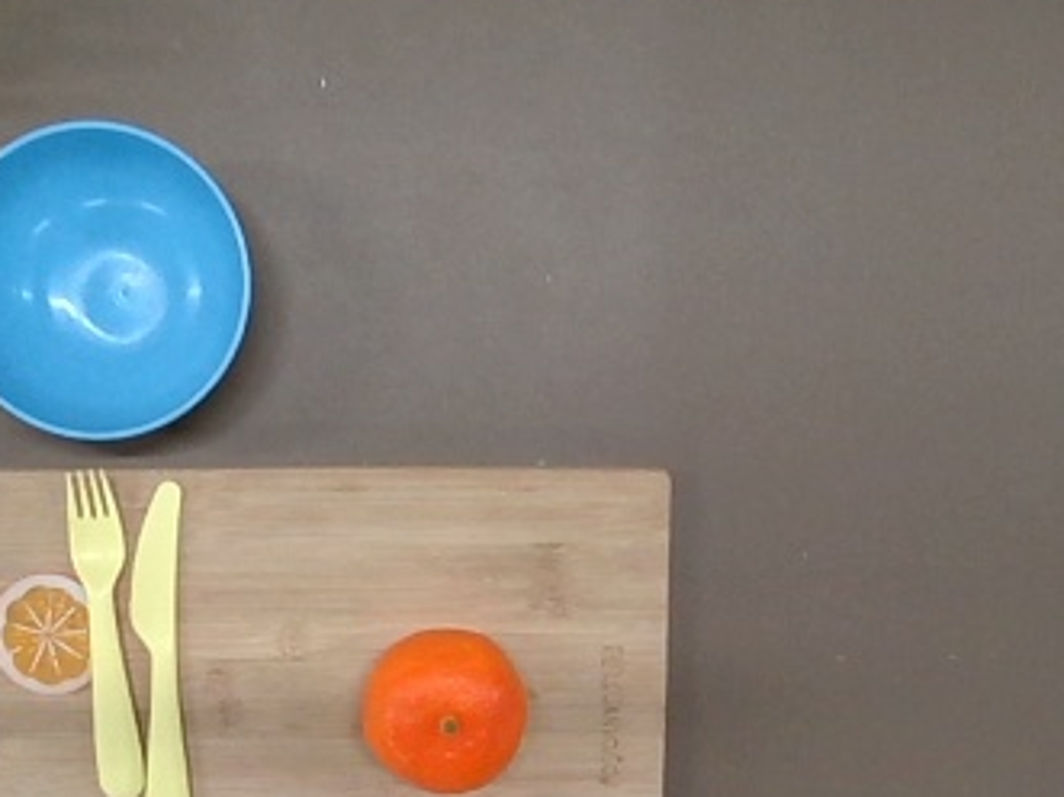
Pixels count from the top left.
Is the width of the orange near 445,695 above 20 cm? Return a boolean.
False
